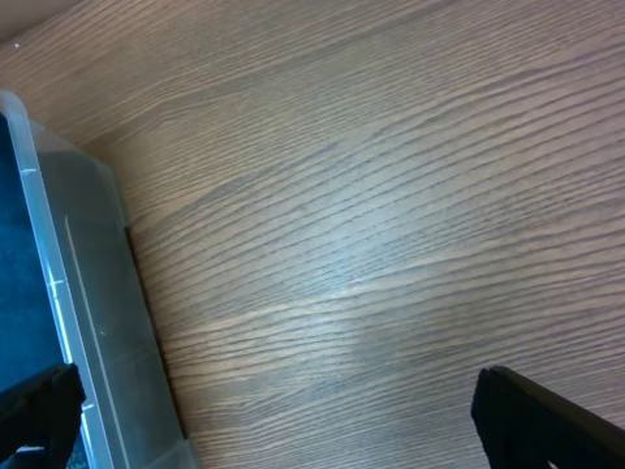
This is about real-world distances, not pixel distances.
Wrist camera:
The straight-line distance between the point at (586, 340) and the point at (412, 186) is 6.7 inches.
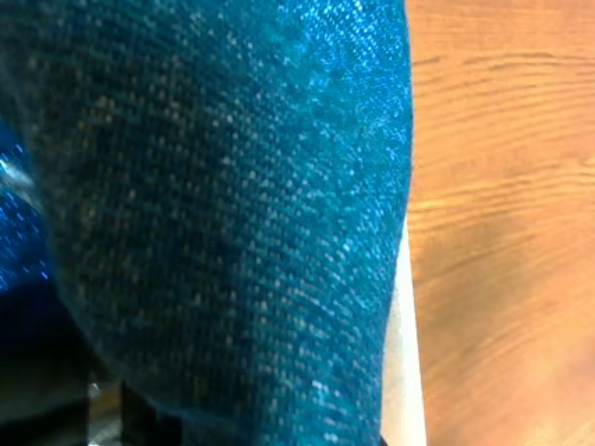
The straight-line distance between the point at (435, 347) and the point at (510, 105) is 9.9 inches.
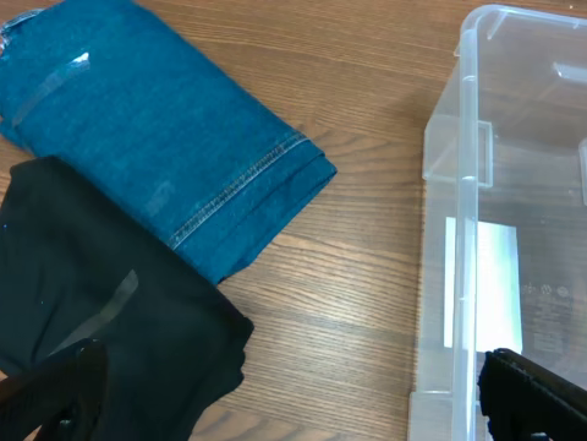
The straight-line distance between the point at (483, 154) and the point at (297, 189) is 8.0 inches.
